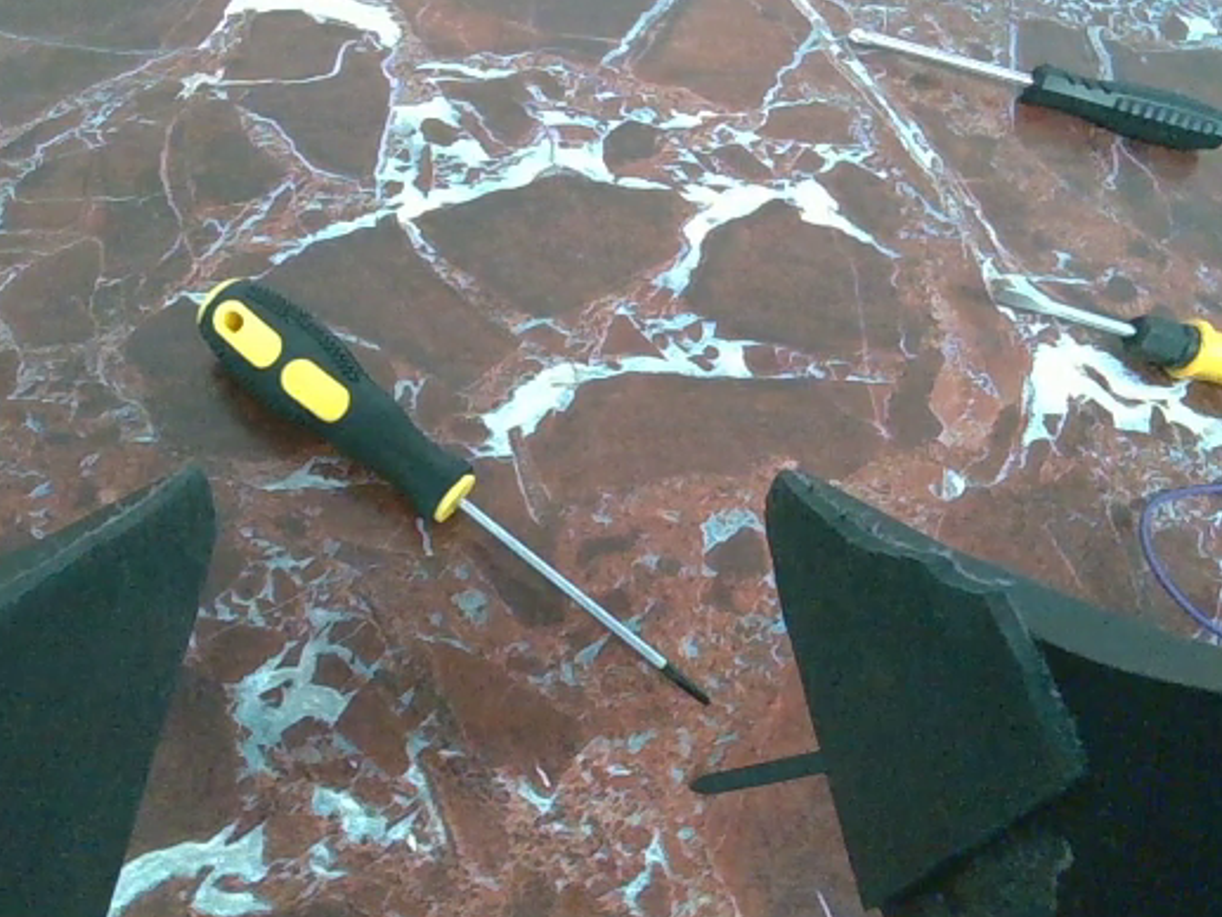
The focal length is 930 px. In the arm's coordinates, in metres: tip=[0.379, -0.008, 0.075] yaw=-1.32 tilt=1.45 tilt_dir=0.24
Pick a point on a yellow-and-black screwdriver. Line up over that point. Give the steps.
Yellow-and-black screwdriver: at (287, 358)
Where the gripper would land: (421, 637)
Error right in the picture ≈ -0.037 m
Error up in the picture ≈ 0.060 m
Picture right, in the arm's axes = (cos(yaw), sin(yaw)) = (cos(-1.32), sin(-1.32)) = (0.248, -0.969)
Picture up, in the arm's axes = (-sin(yaw), cos(yaw)) = (0.969, 0.248)
Move = error right × picture right + error up × picture up = -0.037 × (0.248, -0.969) + 0.060 × (0.969, 0.248) = (0.049, 0.051) m
New position = tip + move = (0.379, -0.008) + (0.049, 0.051) = (0.428, 0.043) m
Distance to move = √(0.049² + 0.051²) = 0.071 m
Already lined up (within 0.02 m)? 0.071 ≥ 0.02, so no
